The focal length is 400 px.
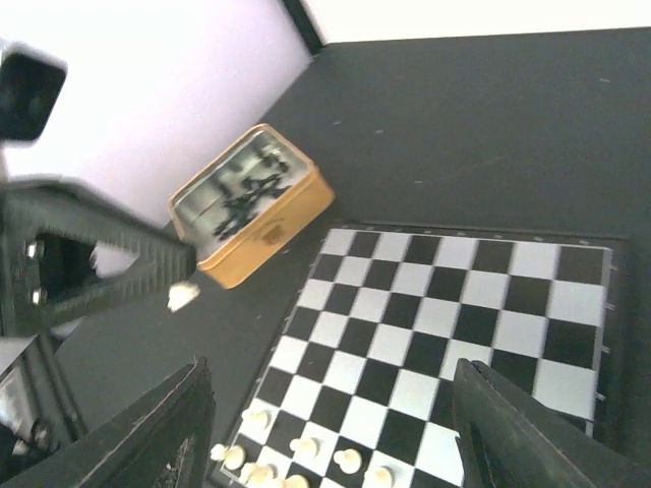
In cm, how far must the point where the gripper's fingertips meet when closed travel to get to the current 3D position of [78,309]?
14.0

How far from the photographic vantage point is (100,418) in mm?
472

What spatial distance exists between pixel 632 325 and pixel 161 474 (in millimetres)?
315

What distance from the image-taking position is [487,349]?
0.294 m

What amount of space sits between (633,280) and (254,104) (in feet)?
2.245

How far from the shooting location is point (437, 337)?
31.6cm

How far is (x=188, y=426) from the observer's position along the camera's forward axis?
0.262 feet

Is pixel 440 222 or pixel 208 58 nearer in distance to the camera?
pixel 440 222

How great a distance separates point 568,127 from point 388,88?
0.263m

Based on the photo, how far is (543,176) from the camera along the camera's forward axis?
373 mm

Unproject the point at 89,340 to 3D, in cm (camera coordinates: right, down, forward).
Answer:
(-34.0, 13.9, 57.7)

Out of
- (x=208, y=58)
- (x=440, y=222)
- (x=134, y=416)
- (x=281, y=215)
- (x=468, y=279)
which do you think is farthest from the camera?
(x=208, y=58)

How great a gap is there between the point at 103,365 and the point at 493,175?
53.5 centimetres

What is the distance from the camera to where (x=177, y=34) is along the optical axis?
0.652 metres

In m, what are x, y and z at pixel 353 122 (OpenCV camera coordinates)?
(0.046, -0.177, 0.573)

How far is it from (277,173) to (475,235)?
0.315 m

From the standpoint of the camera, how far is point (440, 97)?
1.682 feet

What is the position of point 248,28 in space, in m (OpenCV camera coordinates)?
(-0.134, -0.399, 0.728)

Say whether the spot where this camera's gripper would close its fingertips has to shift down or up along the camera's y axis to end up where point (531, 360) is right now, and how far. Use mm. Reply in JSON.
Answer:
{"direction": "down", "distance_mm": 47}

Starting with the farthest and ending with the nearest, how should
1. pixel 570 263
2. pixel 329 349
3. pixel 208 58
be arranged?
1. pixel 208 58
2. pixel 329 349
3. pixel 570 263

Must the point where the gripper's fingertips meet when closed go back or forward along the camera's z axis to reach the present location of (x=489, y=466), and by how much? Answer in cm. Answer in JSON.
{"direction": "back", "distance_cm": 1.7}

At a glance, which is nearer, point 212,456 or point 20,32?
point 212,456

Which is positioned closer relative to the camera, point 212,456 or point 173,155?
point 212,456

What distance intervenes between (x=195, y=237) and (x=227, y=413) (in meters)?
0.268

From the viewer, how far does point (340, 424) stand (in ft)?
1.030

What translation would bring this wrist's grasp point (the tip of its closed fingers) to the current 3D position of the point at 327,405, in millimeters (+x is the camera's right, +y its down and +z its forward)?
(2, 99, 233)

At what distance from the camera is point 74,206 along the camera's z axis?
0.561 ft
